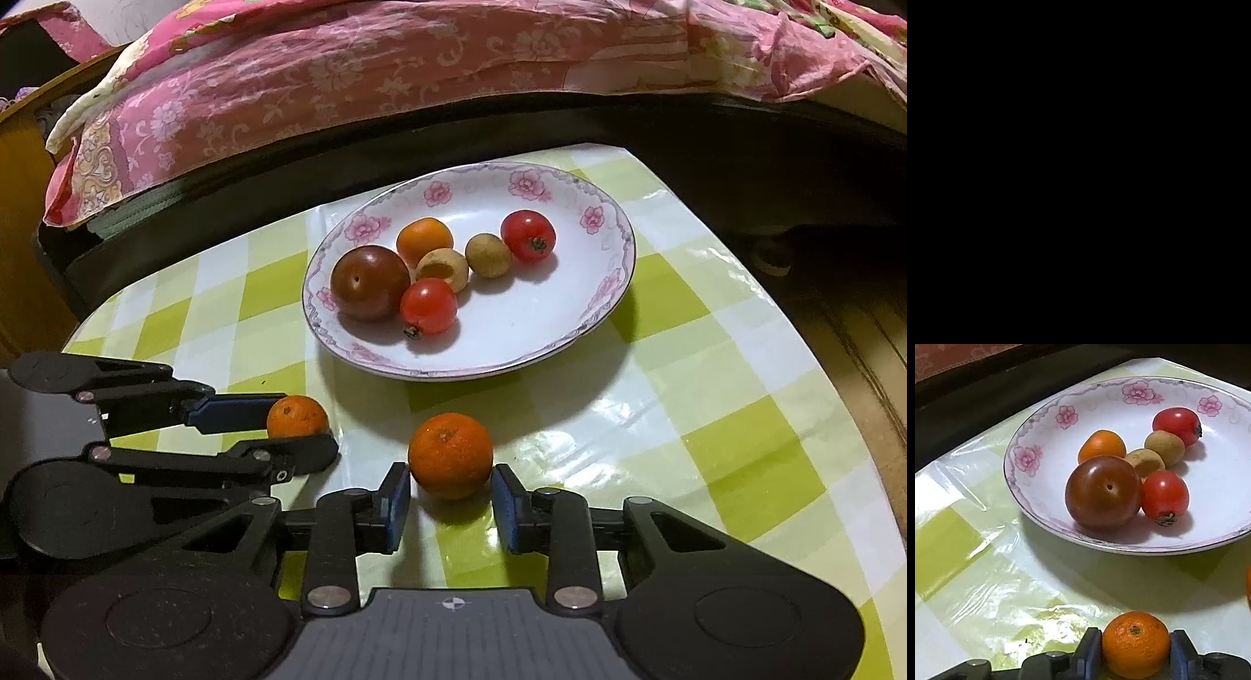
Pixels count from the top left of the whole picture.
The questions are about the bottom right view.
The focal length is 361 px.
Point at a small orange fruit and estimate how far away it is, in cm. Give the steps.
Position in the image: (1102, 446)
Edge pixels: (1080, 448), (1123, 442)
Apparent size = sqrt((1123 - 1080)**2 + (448 - 442)**2) = 43 px
Actual size ~ 2.7 cm
Depth = focal length * actual size / apparent size = 361 * 2.7 / 43 = 22.7 cm
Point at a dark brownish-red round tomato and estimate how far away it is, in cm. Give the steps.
Position in the image: (1102, 491)
Edge pixels: (1065, 492), (1141, 492)
Apparent size = 1141 - 1065 = 76 px
Actual size ~ 3.9 cm
Depth = focal length * actual size / apparent size = 361 * 3.9 / 76 = 18.5 cm
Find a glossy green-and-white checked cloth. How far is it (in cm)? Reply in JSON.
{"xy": [938, 557], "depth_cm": 19.9}
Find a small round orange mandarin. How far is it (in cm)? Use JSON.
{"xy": [1136, 643], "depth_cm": 13.7}
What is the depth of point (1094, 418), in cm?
26.6
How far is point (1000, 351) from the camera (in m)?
0.255
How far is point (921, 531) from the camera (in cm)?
21.0
